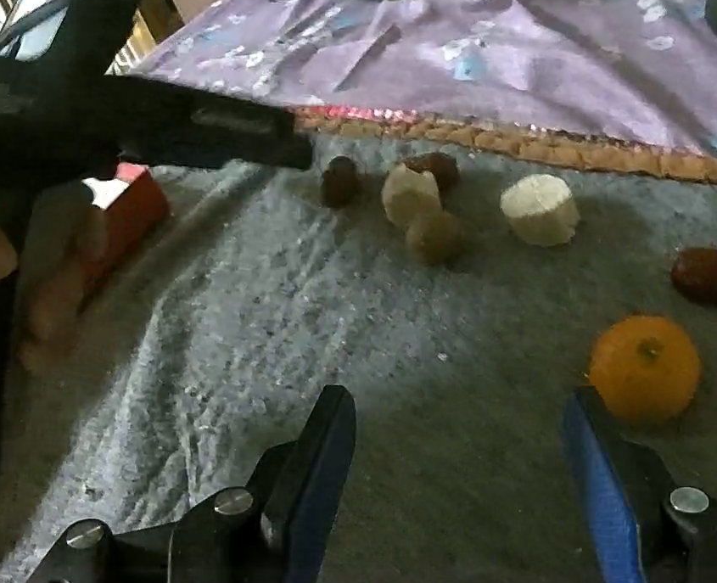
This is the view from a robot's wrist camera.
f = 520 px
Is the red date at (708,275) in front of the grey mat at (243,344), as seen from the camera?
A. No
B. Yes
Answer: B.
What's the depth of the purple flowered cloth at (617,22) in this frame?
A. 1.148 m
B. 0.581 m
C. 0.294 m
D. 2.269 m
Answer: C.
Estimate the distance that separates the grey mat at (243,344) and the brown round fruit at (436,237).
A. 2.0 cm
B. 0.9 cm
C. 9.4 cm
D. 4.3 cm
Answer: C.
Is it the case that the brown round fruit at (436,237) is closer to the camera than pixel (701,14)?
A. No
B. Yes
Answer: B.
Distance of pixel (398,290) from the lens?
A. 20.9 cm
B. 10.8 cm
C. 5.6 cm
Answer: A.
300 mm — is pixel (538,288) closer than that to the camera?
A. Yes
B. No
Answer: A.
